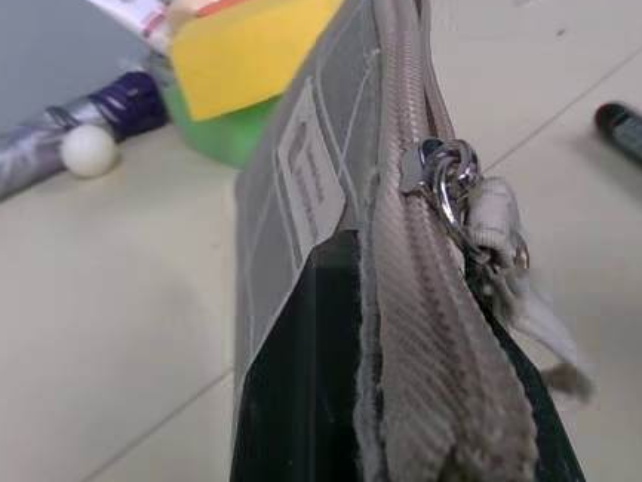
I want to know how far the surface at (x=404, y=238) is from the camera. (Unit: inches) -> 2.8 in.
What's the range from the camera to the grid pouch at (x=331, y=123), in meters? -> 0.130 m.
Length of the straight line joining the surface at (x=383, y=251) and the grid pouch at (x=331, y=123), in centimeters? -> 6.6 cm.
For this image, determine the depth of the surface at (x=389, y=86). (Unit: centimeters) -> 9.9 cm.
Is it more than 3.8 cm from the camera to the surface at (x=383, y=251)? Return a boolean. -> True
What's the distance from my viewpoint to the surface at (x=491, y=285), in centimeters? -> 7.3 cm.
